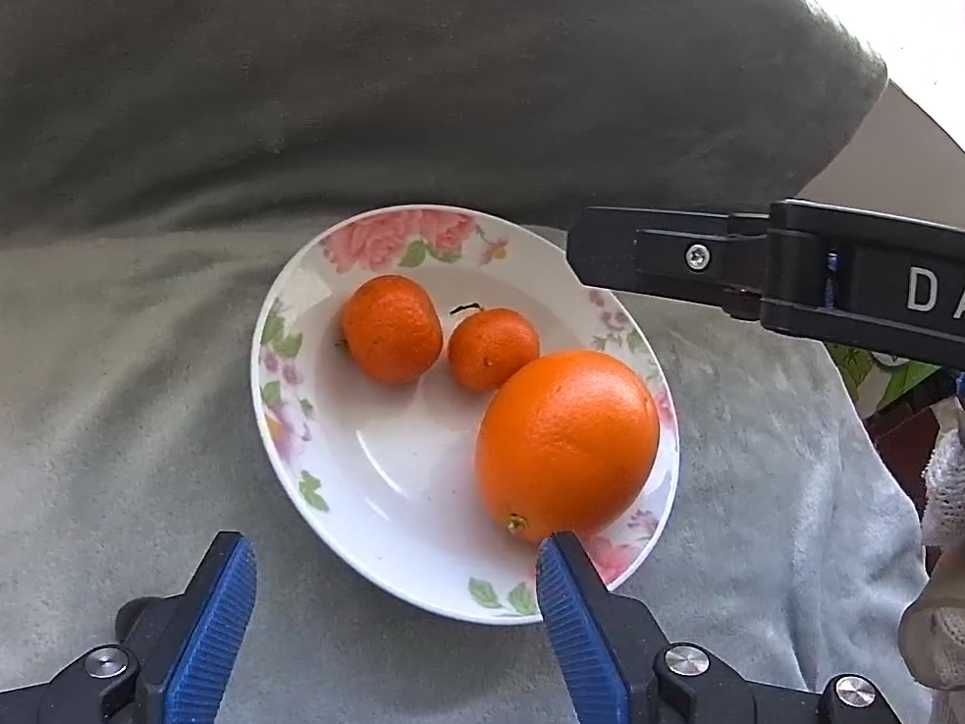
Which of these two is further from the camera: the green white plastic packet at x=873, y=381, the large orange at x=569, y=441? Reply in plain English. Of the green white plastic packet at x=873, y=381 and the large orange at x=569, y=441, the more remote from the camera is the green white plastic packet.
